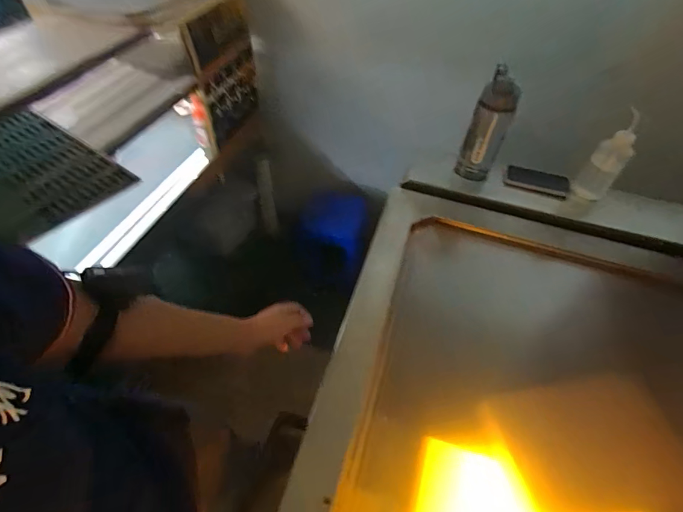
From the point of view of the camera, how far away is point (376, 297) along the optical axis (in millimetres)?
752

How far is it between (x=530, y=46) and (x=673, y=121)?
0.56m

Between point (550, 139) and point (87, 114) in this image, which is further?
point (550, 139)

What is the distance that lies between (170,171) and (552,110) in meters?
1.73

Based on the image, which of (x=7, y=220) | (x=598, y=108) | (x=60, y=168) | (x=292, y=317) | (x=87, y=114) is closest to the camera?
(x=292, y=317)

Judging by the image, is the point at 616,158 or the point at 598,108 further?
the point at 598,108

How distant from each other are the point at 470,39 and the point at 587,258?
95.6cm

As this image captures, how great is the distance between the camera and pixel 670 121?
1316 millimetres

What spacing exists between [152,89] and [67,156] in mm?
365

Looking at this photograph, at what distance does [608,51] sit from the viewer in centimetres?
132.9

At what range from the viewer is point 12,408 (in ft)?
0.72

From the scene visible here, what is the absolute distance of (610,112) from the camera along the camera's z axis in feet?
4.62

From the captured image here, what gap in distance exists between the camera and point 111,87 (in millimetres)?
1174

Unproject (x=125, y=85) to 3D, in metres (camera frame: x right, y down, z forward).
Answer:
(-0.705, -0.556, 1.211)

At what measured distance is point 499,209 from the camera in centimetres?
96.4

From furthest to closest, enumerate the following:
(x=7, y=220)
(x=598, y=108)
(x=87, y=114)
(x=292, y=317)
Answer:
(x=598, y=108) > (x=87, y=114) > (x=7, y=220) > (x=292, y=317)

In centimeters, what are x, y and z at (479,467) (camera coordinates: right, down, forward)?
(30.7, 47.2, 82.8)

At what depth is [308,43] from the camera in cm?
152.5

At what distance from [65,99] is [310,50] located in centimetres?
91.0

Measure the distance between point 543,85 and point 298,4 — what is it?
1.00 meters

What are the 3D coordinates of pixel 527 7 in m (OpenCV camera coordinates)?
(0.651, -0.871, 1.304)

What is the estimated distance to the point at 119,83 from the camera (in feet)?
3.99

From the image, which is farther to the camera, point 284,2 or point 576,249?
point 284,2
